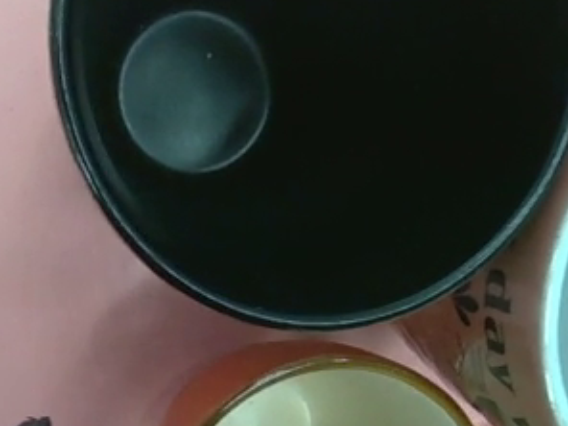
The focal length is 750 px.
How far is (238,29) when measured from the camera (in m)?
0.17

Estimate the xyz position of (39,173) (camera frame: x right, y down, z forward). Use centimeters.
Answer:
(-5.4, -0.9, 16.3)

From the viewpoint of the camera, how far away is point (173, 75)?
0.16 metres

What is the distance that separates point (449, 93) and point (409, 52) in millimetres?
12

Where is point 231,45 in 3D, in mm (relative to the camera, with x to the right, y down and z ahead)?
(-12, -36, 167)

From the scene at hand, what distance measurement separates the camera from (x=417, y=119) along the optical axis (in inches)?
5.05

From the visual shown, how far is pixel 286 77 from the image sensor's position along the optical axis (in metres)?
0.17

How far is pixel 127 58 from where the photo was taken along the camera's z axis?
0.16 meters

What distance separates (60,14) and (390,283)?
5.4cm

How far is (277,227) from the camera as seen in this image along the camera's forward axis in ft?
0.45

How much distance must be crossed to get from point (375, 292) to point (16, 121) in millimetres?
97

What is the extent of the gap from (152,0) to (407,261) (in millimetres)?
81

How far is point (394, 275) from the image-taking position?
105 millimetres

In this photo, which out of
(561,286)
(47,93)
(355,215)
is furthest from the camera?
(47,93)

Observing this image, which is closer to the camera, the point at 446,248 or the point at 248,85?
the point at 446,248

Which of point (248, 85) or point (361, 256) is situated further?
point (248, 85)

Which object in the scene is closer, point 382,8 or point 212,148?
point 382,8

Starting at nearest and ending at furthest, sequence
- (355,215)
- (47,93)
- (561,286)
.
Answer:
(561,286) < (355,215) < (47,93)

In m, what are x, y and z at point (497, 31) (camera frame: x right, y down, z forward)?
(0.029, -0.025, 0.113)

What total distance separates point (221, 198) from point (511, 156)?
65 mm

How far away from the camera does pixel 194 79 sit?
0.544 ft

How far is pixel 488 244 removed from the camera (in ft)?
0.33
